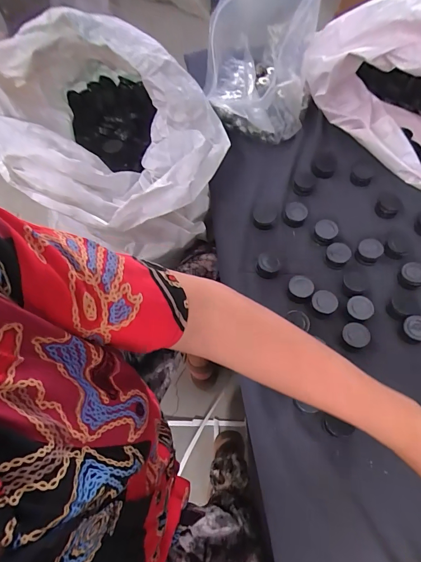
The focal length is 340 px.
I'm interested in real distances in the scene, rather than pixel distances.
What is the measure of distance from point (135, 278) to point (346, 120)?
0.457 m

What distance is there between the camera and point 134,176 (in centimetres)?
50.8

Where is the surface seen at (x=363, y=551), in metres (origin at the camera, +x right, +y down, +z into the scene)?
(0.156, 0.277, 0.325)

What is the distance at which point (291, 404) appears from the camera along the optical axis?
380mm

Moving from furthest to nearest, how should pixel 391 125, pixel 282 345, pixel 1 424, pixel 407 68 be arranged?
pixel 391 125 > pixel 407 68 > pixel 282 345 > pixel 1 424

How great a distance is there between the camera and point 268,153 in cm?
58.6

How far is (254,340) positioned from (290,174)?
0.338m

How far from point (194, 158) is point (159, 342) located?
28.6 centimetres

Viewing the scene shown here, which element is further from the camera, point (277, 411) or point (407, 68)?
point (407, 68)

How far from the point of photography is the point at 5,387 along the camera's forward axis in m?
0.198

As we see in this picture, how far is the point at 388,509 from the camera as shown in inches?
13.48

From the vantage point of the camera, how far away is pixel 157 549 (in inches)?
13.78

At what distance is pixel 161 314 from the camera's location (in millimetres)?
284

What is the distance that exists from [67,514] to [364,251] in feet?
1.472

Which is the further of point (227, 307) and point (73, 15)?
point (73, 15)

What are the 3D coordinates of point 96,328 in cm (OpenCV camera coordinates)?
(-8.7, 3.7, 25.8)

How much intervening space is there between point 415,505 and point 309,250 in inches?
12.91

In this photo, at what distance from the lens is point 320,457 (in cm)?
36.8

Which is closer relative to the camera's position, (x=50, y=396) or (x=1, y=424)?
(x=1, y=424)

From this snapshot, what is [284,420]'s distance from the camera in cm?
37.7

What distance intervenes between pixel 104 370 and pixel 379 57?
507 millimetres

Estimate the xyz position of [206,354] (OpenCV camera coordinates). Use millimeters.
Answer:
(-4, 74, 338)

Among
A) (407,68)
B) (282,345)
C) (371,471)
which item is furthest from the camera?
(407,68)
